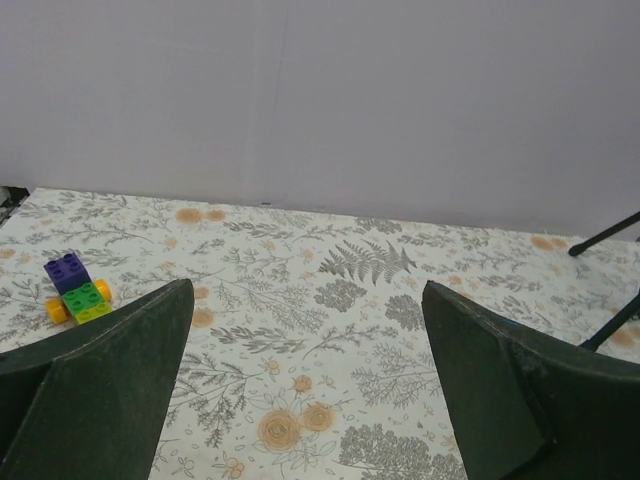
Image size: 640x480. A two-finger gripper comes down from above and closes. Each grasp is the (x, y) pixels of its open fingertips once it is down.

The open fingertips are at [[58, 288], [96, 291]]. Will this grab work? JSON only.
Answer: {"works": false, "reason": "too_narrow"}

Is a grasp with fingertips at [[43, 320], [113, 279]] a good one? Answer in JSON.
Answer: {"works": true}

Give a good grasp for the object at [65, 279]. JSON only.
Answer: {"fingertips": [[51, 309], [105, 284]]}

